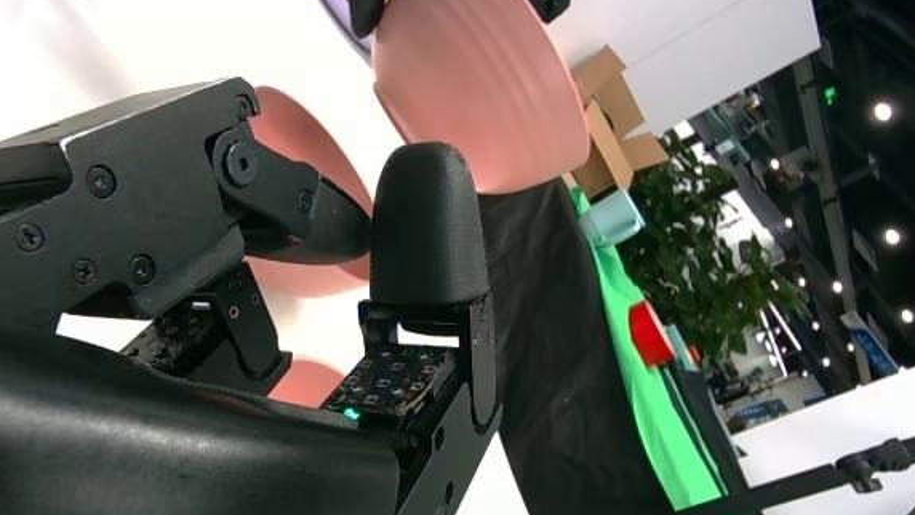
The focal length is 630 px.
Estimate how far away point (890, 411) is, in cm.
246.3
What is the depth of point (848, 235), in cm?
404.1
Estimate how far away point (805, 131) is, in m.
3.841
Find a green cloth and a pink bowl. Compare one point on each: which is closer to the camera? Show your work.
Green cloth: at (687, 479), depth ≈ 83.3 cm
Pink bowl: at (474, 75), depth ≈ 26.7 cm
Comparison: 26.7 < 83.3
Answer: pink bowl
